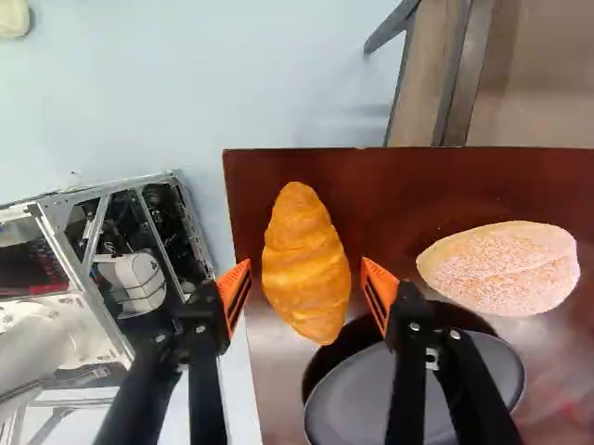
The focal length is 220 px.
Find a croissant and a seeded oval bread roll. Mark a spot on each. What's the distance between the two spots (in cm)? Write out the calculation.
Croissant: at (306, 273), depth ~ 14.6 cm
Seeded oval bread roll: at (512, 268), depth ~ 13.7 cm
Difference across the image ~ 13.0 cm
Depth difference = 14.6 - 13.7 = 0.9 cm
Distance = sqrt(difference across the image**2 + depth difference**2) = sqrt(13.0**2 + 0.9**2) = 13.0 cm
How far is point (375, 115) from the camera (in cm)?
82.6
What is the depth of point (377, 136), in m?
0.851
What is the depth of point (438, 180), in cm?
17.1
